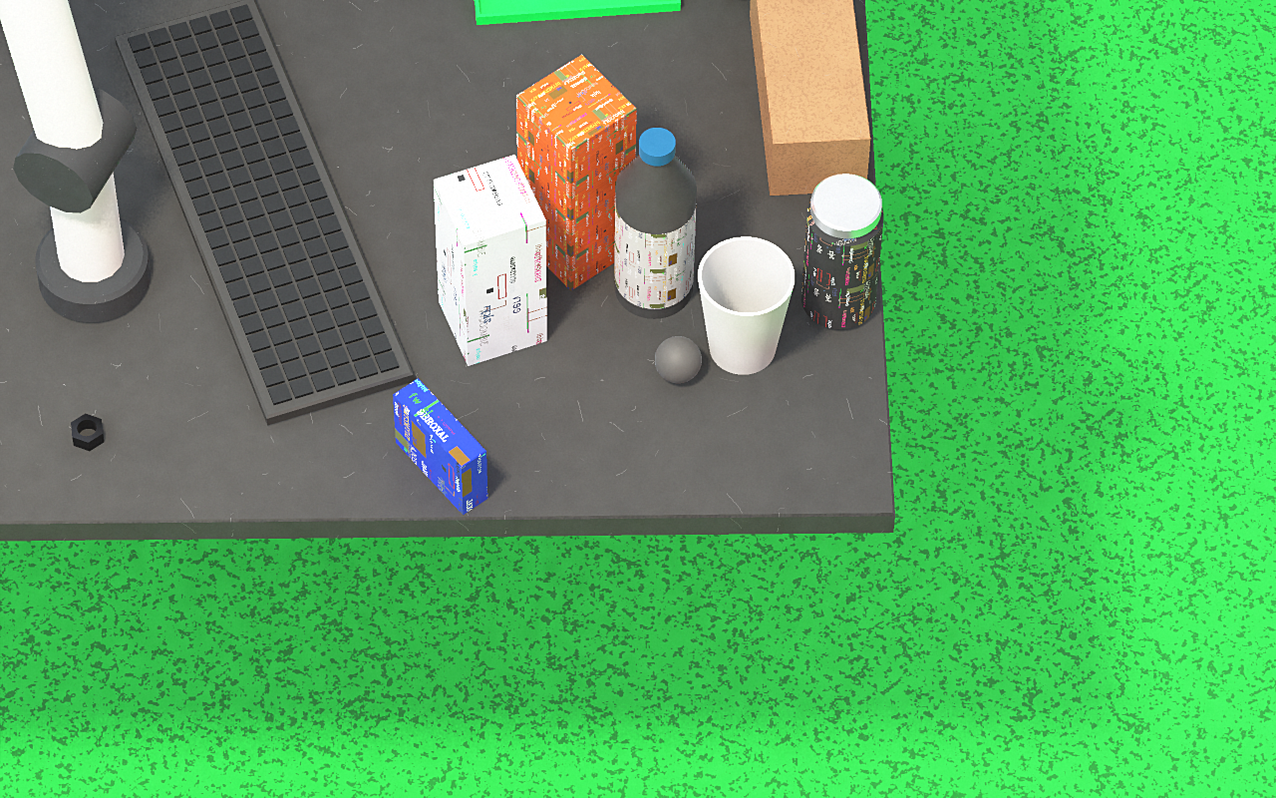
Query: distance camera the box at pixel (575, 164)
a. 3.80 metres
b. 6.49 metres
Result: a
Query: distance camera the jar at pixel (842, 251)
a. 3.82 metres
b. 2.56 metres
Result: a
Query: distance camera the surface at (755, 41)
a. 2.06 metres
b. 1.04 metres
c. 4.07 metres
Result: c
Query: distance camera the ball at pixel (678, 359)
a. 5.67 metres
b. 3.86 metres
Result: b
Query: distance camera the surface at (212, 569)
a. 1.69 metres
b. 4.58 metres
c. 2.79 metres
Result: b
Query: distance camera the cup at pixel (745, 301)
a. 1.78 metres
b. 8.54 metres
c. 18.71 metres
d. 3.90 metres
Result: d
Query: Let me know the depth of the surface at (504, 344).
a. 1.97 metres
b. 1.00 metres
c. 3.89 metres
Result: c
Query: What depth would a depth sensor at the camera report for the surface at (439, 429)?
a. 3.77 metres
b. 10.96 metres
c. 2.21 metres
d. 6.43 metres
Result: a
